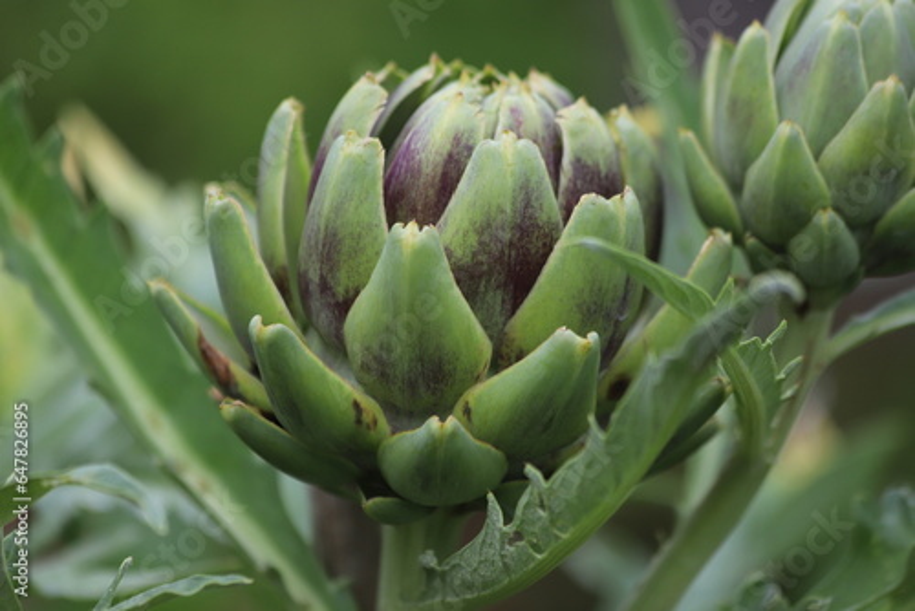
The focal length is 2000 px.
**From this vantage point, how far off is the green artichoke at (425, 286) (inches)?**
14.5in

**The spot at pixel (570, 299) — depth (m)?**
0.376m

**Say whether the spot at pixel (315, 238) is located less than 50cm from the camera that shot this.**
yes

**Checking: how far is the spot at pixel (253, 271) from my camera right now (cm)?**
39.1cm

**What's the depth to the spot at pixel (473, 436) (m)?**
0.378m

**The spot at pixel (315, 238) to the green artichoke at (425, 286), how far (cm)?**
2.8cm

